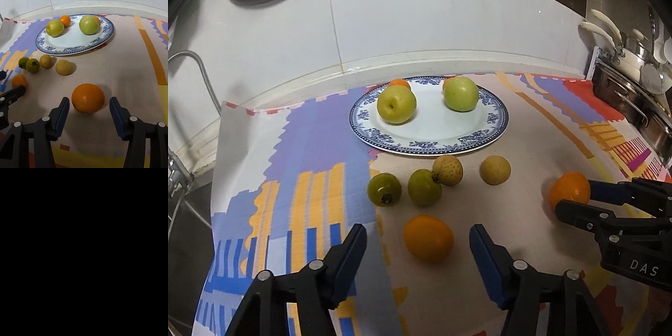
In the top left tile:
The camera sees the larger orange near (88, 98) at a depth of 10.5 cm.
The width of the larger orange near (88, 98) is 4.0 cm.
